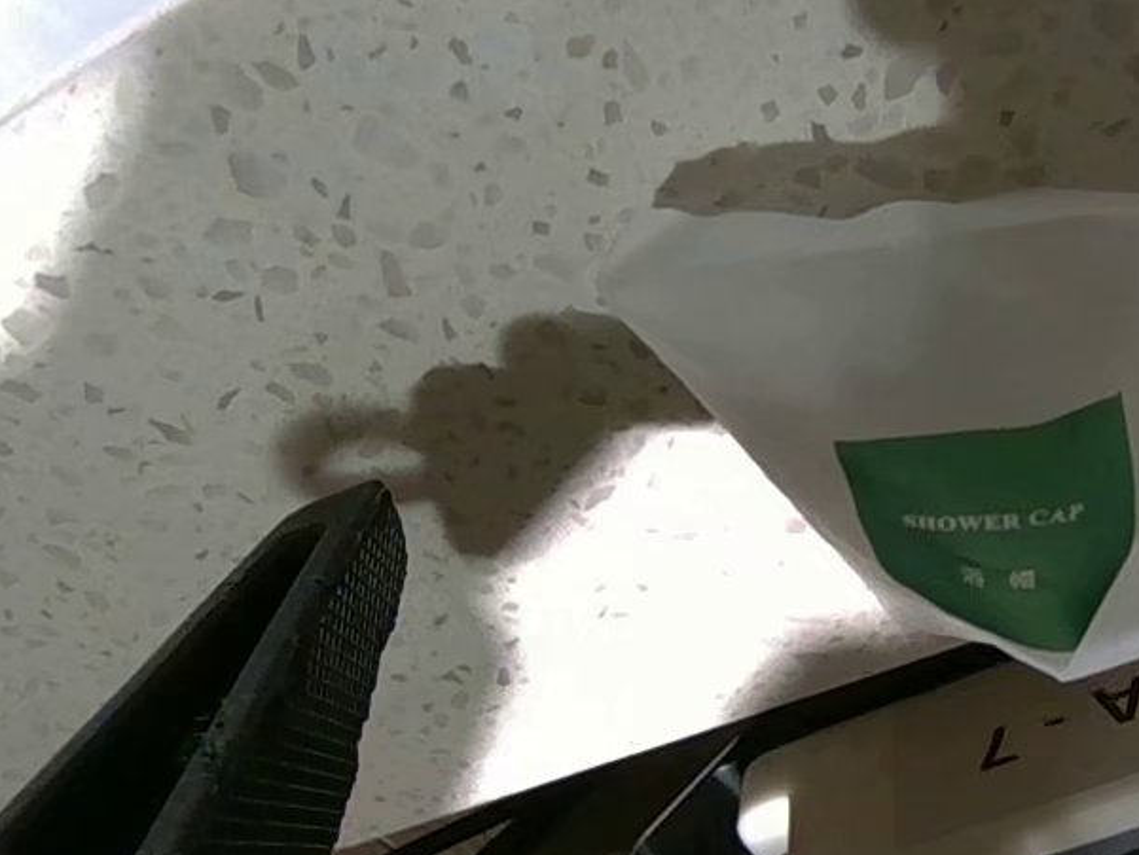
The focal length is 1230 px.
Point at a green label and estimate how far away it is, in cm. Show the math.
Position in the image: (994, 507)
Edge pixels: (877, 558), (1133, 516)
Size in pixels = √((1133 - 877)² + (558 - 516)²) = 259 px
True size ≈ 2.7 cm
Distance from the camera = focal length × true size / size in pixels = 1230 × 2.7 / 259 = 12.8 cm
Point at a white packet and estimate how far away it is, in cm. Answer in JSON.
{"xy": [959, 364], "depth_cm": 11.6}
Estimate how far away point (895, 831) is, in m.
0.28
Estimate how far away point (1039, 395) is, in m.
0.12
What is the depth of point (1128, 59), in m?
0.12
